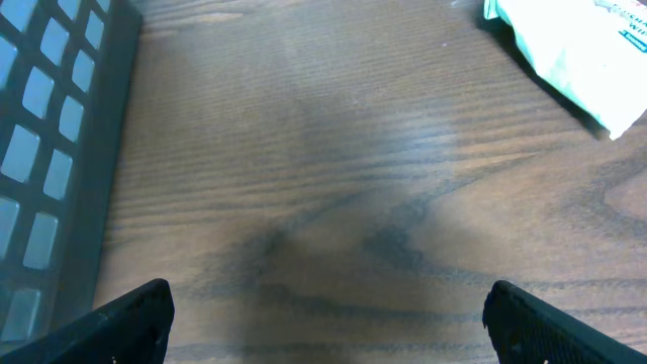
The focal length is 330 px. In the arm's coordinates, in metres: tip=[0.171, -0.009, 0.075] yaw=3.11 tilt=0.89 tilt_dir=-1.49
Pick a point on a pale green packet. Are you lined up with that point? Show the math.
Pale green packet: pixel (580, 35)
Going straight down, the gripper lands at: (346, 312)
Offset right in the image ≈ 0.136 m
Offset up in the image ≈ 0.140 m
Image right, in the arm's axes = (cos(yaw), sin(yaw)) = (cos(3.11), sin(3.11)) = (-1.000, 0.032)
Image up, in the arm's axes = (-sin(yaw), cos(yaw)) = (-0.032, -1.000)
Move = offset right × image right + offset up × image up = 0.136 × (-1.000, 0.032) + 0.140 × (-0.032, -1.000) = (-0.140, -0.136) m
Target = tip + move = (0.171, -0.009) + (-0.140, -0.136) = (0.031, -0.145) m
Distance to move = √((-0.140)² + (-0.136)²) = 0.195 m
Lined up (within 0.02 m)? 0.195 ≥ 0.02, so no
